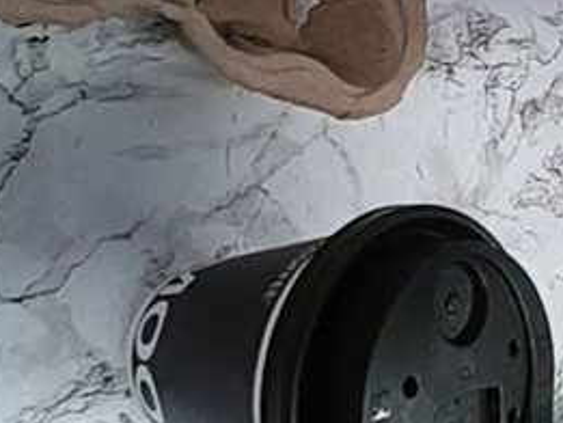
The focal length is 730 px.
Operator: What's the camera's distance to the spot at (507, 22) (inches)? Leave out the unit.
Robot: 15.2
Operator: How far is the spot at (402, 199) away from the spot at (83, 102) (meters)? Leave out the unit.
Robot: 0.151
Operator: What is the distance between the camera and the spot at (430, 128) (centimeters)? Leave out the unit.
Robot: 33.9
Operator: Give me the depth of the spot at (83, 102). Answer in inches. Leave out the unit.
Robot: 9.3
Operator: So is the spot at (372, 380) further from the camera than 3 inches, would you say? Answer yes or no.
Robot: yes
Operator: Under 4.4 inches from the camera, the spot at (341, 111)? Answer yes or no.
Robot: no
